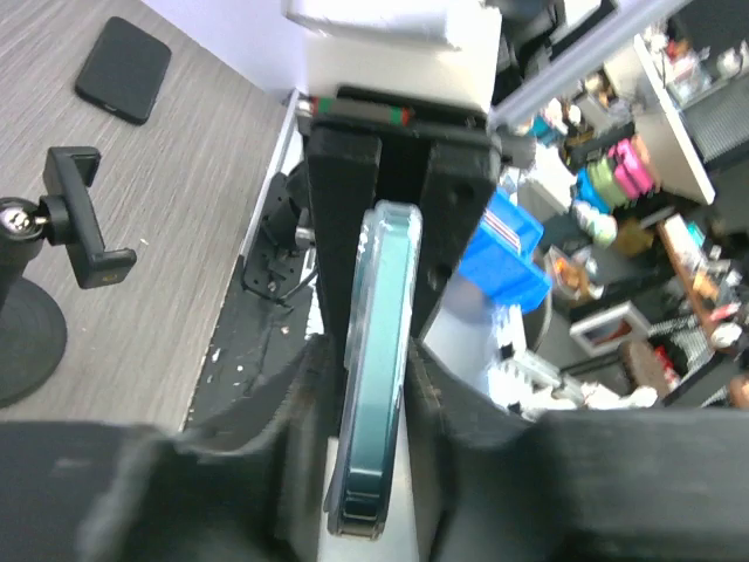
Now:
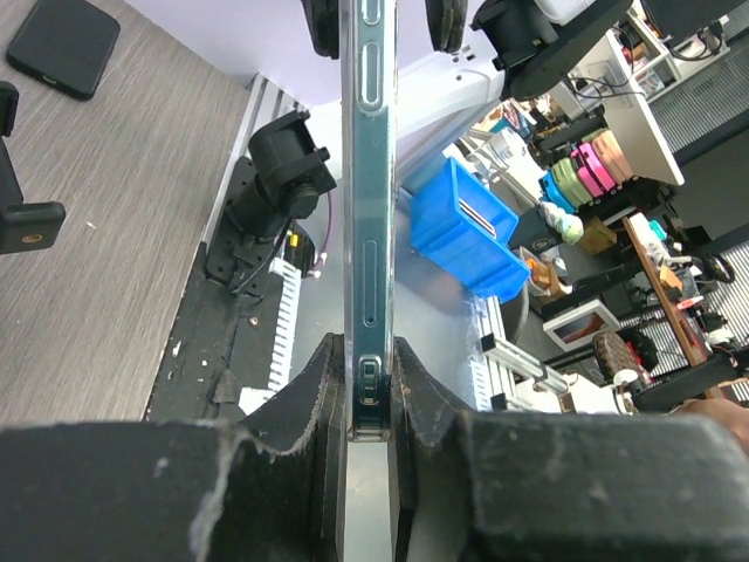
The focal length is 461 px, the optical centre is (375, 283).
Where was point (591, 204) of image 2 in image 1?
[626, 207]
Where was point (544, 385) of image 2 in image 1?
[561, 396]
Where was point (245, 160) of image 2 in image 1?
[280, 176]
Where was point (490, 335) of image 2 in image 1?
[509, 345]
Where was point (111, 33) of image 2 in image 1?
[163, 59]
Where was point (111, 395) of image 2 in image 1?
[160, 396]
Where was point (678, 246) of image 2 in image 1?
[716, 252]
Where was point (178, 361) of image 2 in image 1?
[217, 366]
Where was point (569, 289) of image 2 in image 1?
[598, 294]
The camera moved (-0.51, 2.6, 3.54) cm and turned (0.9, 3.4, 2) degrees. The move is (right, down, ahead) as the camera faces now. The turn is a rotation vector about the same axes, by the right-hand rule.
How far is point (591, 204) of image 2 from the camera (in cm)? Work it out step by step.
Match in image 1: (626, 207)
Lens distortion: small
Corrected for the turn = (626, 207) rotated by (-0.9, -3.4, -2) degrees = (588, 209)
Shift in y = 209 - 204 = 5 px, too small to triangulate
Estimated depth: about 434.3 cm
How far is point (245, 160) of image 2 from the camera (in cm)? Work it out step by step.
Match in image 1: (280, 176)
Lens distortion: small
Corrected for the turn = (280, 176) rotated by (-0.9, -3.4, -2) degrees = (248, 186)
Shift in y = 186 - 160 = 26 px
Pixels from centre = 186 - 283 = -97 px
Depth = (focal length * move down - pixels from centre * move ahead) / shift = (461 * 2.6 - (-97) * 3.54) / 26 = (1198.6 - (-343.38)) / 26 = 1541.98 / 26 = 59.3 cm
